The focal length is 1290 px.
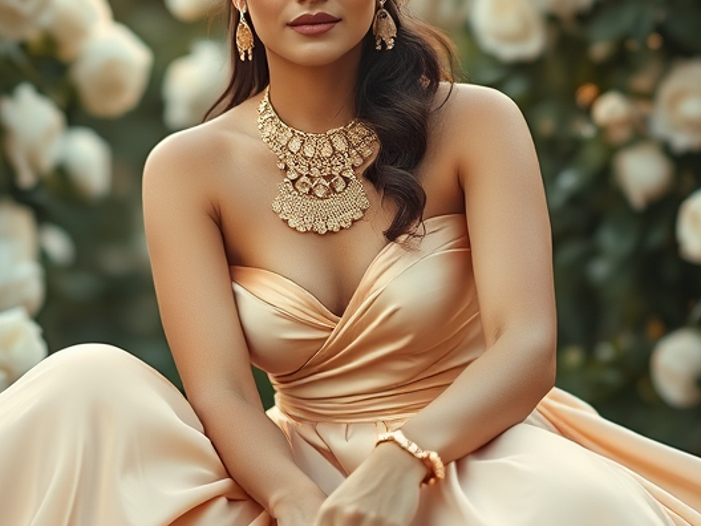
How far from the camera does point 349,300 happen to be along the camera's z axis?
107 inches

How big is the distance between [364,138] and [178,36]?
5.09 metres

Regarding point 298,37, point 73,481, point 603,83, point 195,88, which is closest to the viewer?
point 73,481

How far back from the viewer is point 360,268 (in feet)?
8.99

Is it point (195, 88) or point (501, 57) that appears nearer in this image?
point (501, 57)

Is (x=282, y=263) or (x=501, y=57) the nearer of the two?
(x=282, y=263)

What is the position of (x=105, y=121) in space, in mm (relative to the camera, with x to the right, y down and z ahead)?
(-1530, -882, 7983)

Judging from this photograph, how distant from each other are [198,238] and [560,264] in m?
1.81

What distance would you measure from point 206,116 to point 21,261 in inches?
42.7

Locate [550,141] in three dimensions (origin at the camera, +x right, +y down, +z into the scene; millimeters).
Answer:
(665, -405, 4308)

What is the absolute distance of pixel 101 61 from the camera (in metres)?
4.31

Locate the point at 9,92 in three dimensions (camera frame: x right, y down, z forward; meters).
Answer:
(-1.07, -0.53, 3.98)

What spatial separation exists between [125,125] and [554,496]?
6190 millimetres

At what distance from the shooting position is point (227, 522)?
238 centimetres

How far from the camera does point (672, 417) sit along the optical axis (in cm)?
412

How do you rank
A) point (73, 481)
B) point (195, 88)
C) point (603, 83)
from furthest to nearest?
1. point (195, 88)
2. point (603, 83)
3. point (73, 481)

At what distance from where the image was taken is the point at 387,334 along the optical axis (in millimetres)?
2660

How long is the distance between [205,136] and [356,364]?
0.61m

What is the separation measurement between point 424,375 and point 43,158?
1.83 m

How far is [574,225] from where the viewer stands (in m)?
4.28

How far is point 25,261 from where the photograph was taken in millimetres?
3884

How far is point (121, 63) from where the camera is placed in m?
4.32

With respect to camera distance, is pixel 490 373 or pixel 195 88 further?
pixel 195 88
